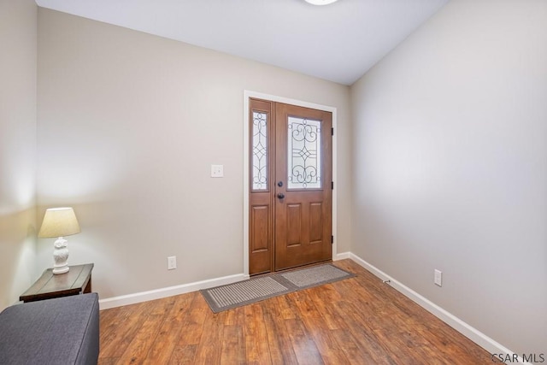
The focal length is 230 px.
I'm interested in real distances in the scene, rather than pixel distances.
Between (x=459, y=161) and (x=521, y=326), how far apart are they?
1107 mm

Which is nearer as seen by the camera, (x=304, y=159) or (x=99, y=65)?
(x=99, y=65)

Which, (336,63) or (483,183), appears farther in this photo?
(336,63)

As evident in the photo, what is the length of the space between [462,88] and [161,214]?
2781 millimetres

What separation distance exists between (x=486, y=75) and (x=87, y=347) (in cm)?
279

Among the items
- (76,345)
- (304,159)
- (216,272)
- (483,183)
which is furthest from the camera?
(304,159)

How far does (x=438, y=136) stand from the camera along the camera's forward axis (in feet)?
6.31

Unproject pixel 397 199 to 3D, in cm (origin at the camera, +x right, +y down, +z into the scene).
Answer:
(131, 18, 240)

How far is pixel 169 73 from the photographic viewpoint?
2.23 metres

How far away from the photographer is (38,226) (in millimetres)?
1821

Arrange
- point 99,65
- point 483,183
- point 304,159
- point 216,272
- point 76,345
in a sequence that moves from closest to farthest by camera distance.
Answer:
point 76,345 → point 483,183 → point 99,65 → point 216,272 → point 304,159

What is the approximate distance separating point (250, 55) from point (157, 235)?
7.02ft

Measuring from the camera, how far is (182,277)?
229cm

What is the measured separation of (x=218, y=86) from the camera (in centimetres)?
244

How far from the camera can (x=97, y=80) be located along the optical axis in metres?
1.97

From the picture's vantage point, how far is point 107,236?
201 cm

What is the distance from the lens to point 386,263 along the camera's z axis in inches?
100

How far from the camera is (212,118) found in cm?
241

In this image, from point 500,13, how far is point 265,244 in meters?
2.74

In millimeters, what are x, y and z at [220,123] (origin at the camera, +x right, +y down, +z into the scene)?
(-572, -642, 2453)

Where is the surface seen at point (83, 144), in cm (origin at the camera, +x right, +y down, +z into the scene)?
(-163, -32, 193)

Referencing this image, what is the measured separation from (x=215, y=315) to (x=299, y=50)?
272 centimetres

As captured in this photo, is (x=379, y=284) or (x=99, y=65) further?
(x=379, y=284)
